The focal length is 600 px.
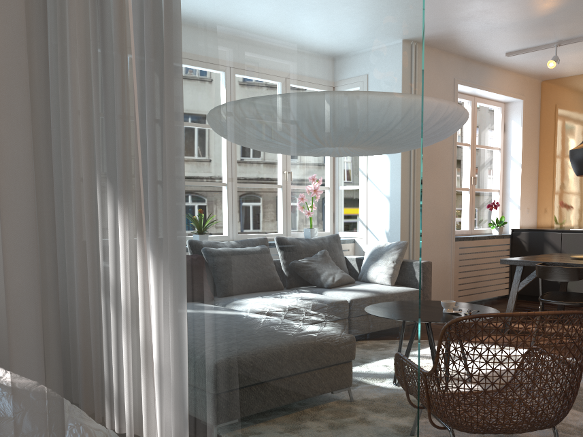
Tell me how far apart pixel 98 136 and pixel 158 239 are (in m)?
1.51

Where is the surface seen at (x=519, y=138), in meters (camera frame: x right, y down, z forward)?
(2.88, -1.01, 7.62)

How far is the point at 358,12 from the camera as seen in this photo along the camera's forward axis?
180 centimetres

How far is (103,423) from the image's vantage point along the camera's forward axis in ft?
3.38

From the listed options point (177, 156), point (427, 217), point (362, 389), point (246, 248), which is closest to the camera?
point (362, 389)

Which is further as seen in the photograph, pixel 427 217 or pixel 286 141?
pixel 427 217

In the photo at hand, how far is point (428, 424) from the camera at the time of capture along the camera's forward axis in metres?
2.99

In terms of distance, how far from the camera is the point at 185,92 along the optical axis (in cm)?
253

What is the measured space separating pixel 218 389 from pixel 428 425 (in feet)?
3.97

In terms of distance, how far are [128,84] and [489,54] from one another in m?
6.20

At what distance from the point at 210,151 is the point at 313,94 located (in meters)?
0.61

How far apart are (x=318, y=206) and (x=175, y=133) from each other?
76 centimetres

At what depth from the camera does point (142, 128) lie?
257cm

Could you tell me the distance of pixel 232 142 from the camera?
228 cm

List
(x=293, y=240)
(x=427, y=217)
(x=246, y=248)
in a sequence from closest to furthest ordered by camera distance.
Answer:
(x=293, y=240) → (x=246, y=248) → (x=427, y=217)

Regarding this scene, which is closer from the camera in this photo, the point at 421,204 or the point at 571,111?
the point at 421,204

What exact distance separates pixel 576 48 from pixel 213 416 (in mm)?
5740

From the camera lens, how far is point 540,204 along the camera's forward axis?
7888 millimetres

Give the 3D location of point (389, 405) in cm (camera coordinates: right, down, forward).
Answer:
(29, 55, 171)

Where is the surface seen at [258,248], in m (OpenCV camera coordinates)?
(-0.12, 0.11, 2.17)

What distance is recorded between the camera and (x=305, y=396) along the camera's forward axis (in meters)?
1.99

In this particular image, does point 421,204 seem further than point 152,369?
Yes

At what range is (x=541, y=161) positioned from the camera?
7892mm
